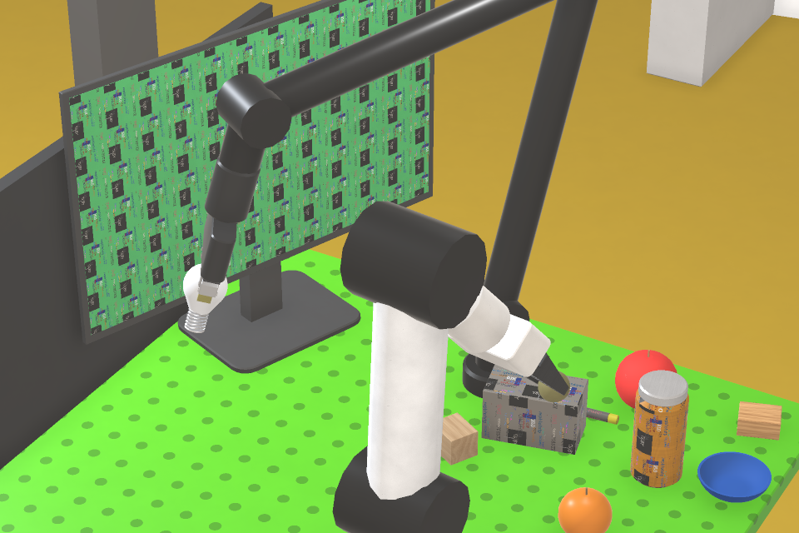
Prompt: In this picture, how far from the camera is the bowl located at <734, 476>? Answer in m.
Response: 2.67 metres

Prompt: I want to know how far the block located at <458, 440> is from the bowl located at <734, 476>. Answer in m.
Response: 0.35 metres

Prompt: What's the range from the camera to the point at <673, 391>? Answer in m.
Response: 2.59 metres

Prompt: Depth reading at the block located at <458, 440>? Answer in m.
Response: 2.68 metres

Prompt: If I'm looking through this camera, how far away is the point at <510, 140>? Answer in m.
Response: 5.01 metres

Prompt: what is distance between the box located at <532, 413> and the point at <389, 360>
Answer in m.
Response: 0.51 metres

Prompt: Give the depth of the box located at <532, 413> relative to the camera. Answer in m.
Response: 2.70 metres

